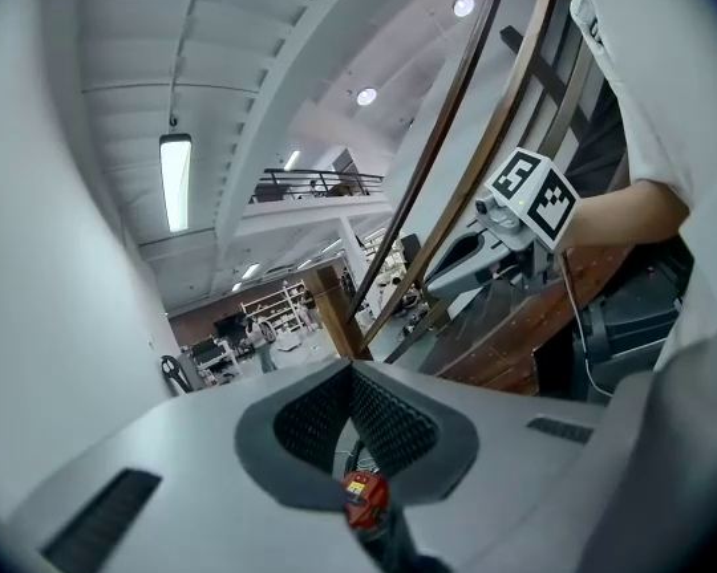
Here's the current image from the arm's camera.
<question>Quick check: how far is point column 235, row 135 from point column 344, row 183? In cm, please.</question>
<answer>about 403.3 centimetres</answer>
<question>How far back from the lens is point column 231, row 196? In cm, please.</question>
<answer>about 168.5 centimetres</answer>
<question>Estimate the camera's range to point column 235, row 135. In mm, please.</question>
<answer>about 1185 millimetres</answer>
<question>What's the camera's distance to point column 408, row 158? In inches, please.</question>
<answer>about 76.7 inches</answer>
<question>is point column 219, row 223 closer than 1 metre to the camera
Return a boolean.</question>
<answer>false</answer>
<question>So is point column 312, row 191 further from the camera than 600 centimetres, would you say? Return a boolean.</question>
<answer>false</answer>
